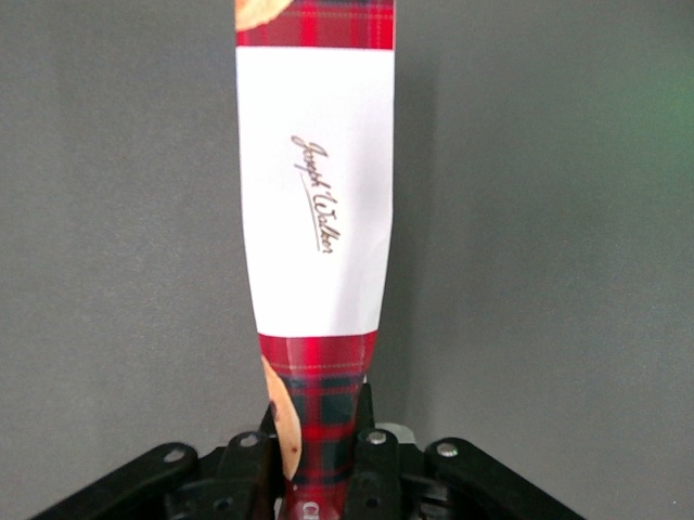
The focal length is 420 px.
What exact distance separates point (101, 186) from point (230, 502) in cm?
15.2

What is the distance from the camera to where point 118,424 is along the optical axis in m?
0.20

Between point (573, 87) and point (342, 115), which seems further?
point (573, 87)

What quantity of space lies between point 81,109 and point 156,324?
0.10 meters

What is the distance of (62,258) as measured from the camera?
18.4cm

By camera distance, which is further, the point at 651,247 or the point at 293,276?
the point at 651,247

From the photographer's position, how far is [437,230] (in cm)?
20.1

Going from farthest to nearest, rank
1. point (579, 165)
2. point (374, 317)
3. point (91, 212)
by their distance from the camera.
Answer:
1. point (579, 165)
2. point (91, 212)
3. point (374, 317)

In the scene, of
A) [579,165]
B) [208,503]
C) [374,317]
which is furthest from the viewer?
[579,165]

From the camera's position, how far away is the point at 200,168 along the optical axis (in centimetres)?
18.4

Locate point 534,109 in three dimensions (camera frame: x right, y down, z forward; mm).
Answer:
(86, -73, 196)

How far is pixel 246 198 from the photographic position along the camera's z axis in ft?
0.33

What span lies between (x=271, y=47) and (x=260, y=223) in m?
0.04

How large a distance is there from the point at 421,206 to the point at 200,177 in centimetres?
10.1

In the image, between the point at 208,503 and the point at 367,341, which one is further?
the point at 367,341

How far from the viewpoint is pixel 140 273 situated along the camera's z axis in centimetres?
18.9

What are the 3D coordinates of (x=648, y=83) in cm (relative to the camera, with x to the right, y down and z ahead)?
(14.3, -8.7, 20.0)

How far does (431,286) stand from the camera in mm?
205

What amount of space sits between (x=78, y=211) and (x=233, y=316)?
0.08 m

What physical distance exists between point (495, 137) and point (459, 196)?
1.26 inches

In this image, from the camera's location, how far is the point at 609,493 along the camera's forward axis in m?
0.24

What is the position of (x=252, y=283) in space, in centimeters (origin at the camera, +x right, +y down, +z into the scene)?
(-2.5, 0.5, 10.8)

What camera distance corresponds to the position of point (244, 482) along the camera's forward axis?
91mm
